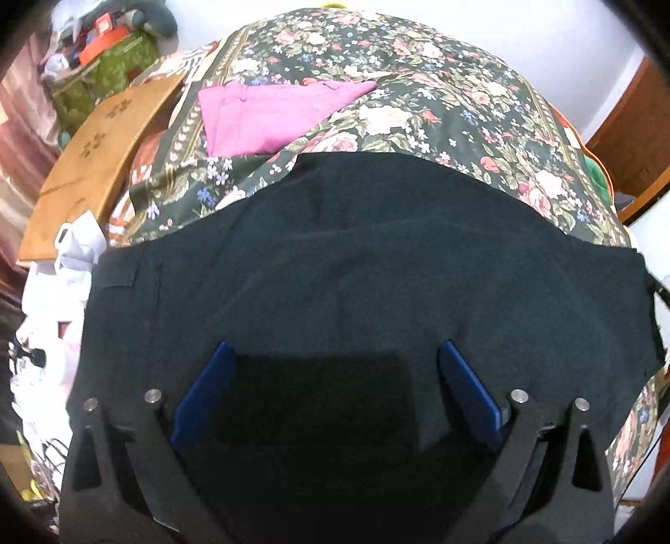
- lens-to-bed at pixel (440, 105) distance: 9.7 inches
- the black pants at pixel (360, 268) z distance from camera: 5.2 inches
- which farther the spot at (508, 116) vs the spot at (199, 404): the spot at (508, 116)
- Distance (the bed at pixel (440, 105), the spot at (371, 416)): 12.7 inches
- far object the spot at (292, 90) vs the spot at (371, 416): the spot at (292, 90)
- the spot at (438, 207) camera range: 6.0 inches
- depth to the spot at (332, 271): 5.2 inches
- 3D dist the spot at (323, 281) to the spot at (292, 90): 14.4 inches
